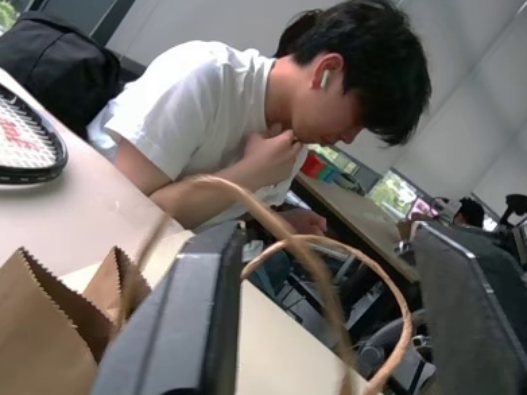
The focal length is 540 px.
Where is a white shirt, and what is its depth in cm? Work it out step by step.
Position in the image: (189, 113)
Edges: (150, 66), (238, 159)
Size in pixels = √((238 - 150)² + (159 - 66)²) = 128 px
Real size ≈ 21.9 cm
Depth = focal length · real size / size in pixels = 540 · 21.9 / 128 = 92.4 cm
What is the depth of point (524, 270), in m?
0.28
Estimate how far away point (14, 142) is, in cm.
60.2
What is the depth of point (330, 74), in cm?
86.9
